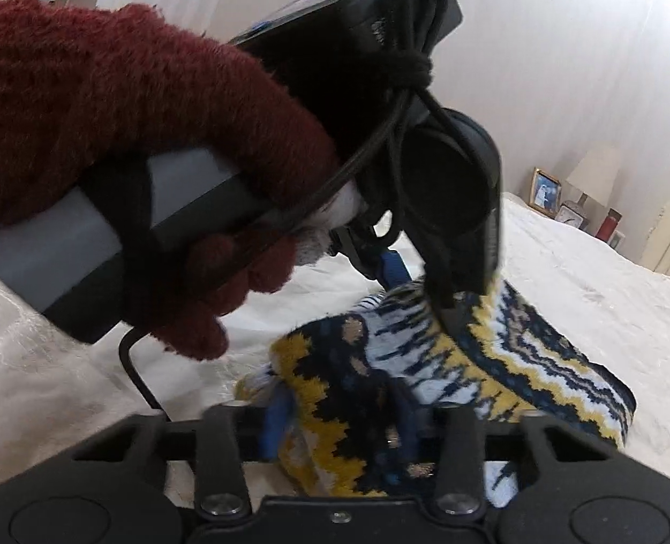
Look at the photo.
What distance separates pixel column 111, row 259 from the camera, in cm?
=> around 9.0 centimetres
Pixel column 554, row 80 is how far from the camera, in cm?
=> around 118.1 centimetres
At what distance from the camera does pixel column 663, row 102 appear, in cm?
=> around 103.8 centimetres
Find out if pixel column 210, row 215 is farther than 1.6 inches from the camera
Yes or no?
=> yes
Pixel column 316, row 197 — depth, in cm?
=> around 10.8 centimetres
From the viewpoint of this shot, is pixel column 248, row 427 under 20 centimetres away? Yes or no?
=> yes
